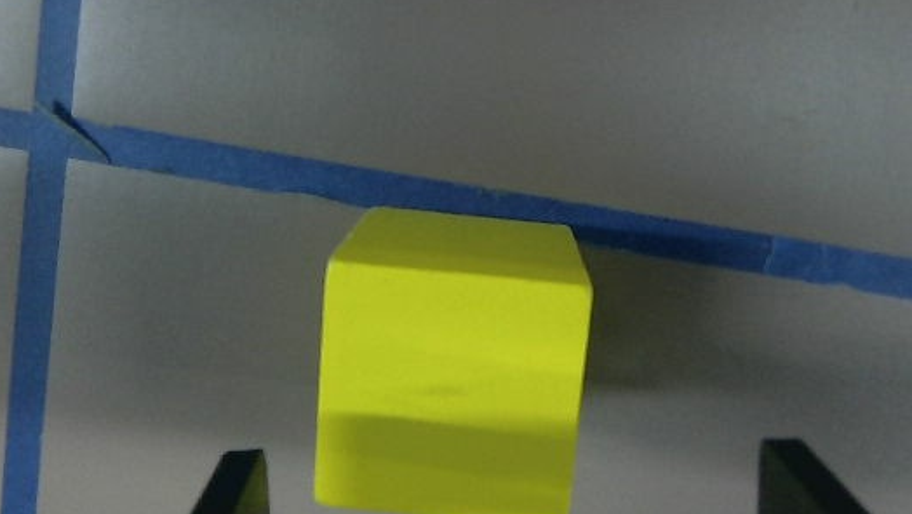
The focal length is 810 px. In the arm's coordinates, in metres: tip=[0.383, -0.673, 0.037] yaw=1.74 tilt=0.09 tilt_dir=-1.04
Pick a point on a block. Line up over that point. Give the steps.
Block: pixel (455, 361)
Spot straight below the gripper: (507, 462)
Error right in the picture ~ -0.009 m
Error up in the picture ~ 0.023 m
Picture right, in the arm's axes = (cos(yaw), sin(yaw)) = (cos(1.74), sin(1.74)) = (-0.168, 0.986)
Picture up, in the arm's axes = (-sin(yaw), cos(yaw)) = (-0.986, -0.168)
Move = error right * picture right + error up * picture up = -0.009 * (-0.168, 0.986) + 0.023 * (-0.986, -0.168) = (-0.021, -0.013) m
Target = tip + move = (0.383, -0.673) + (-0.021, -0.013) = (0.362, -0.686) m
Length of the move = sqrt((-0.021)**2 + (-0.013)**2) = 0.025 m
Lined up to begin with (within 0.02 m)? 0.025 >= 0.02, so no
